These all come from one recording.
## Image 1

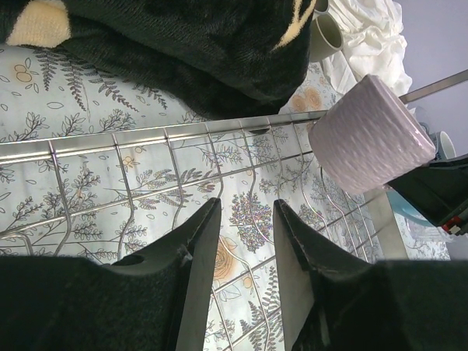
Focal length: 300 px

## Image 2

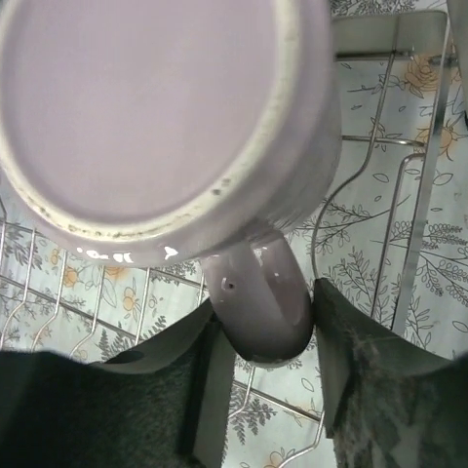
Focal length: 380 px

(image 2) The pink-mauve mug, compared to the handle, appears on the left side in the image.
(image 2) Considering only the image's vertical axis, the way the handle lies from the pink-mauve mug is down.
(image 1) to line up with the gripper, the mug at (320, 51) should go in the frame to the left.
